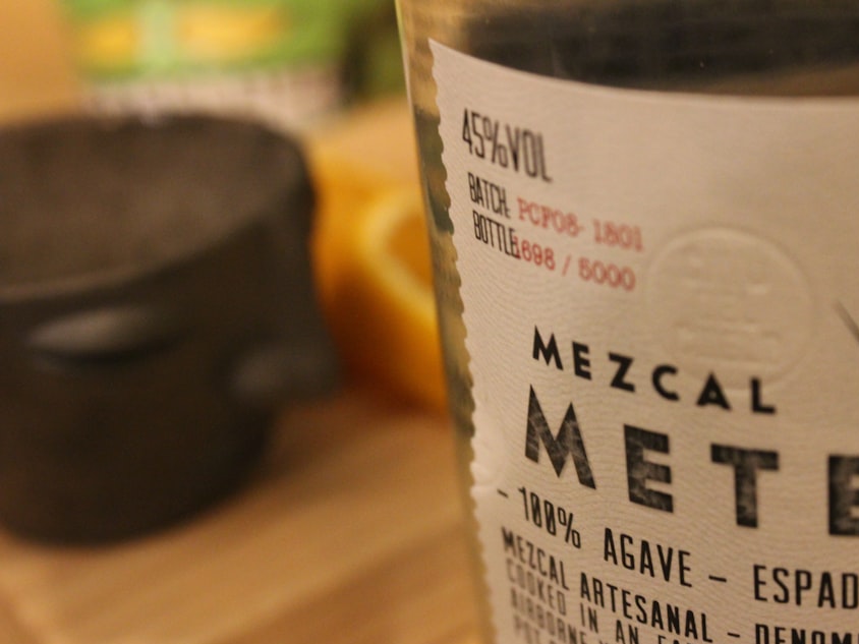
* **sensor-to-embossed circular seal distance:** 177 mm.
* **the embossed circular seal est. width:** 17 mm.
